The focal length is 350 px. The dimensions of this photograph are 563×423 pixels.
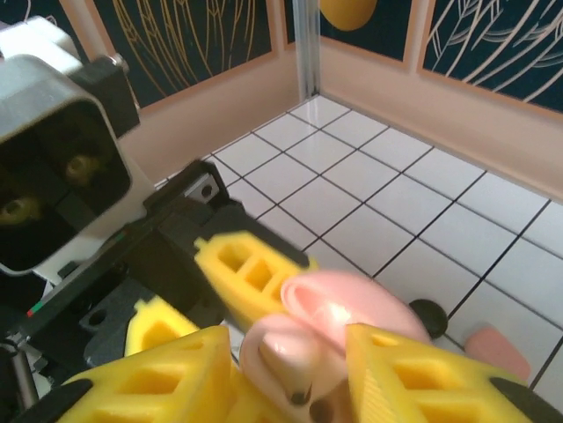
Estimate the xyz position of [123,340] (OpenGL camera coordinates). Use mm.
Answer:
(-47, -37, -103)

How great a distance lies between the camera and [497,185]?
55.8 cm

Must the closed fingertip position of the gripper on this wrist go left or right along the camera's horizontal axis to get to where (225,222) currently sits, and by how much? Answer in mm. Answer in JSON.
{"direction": "left", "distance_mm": 22}

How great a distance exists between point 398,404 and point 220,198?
0.122m

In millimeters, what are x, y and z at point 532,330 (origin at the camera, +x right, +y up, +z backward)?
(292, -133, -399)

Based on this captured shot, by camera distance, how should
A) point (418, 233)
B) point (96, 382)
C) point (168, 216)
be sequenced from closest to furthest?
1. point (96, 382)
2. point (168, 216)
3. point (418, 233)

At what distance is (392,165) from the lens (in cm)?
61.8

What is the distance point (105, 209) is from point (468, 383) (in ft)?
0.319

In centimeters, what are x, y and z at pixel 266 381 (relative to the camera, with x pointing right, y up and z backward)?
(-0.4, -4.4, -9.3)

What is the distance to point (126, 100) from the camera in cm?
10.5

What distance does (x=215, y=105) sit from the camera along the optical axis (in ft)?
2.363

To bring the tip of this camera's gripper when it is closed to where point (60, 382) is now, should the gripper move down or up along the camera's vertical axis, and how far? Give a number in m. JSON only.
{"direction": "down", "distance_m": 0.024}

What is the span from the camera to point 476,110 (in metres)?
0.580

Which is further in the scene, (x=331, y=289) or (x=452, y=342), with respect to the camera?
(x=452, y=342)

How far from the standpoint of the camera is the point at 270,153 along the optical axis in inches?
26.68

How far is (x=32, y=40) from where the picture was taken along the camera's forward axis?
101mm

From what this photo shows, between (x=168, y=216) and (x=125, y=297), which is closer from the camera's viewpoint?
(x=125, y=297)

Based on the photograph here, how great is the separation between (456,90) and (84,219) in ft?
2.113

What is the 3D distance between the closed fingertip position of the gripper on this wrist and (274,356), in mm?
6

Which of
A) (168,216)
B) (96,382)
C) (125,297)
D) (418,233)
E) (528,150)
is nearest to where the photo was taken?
(96,382)

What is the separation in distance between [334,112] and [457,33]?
275 mm

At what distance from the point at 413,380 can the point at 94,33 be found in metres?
0.629

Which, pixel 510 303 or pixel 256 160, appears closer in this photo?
pixel 510 303

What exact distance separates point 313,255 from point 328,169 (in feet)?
0.625

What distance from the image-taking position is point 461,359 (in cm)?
7.0

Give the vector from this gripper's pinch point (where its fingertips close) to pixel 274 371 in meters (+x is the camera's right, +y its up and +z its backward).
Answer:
(-0.004, -0.008, -0.001)

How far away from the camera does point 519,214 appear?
0.514 metres
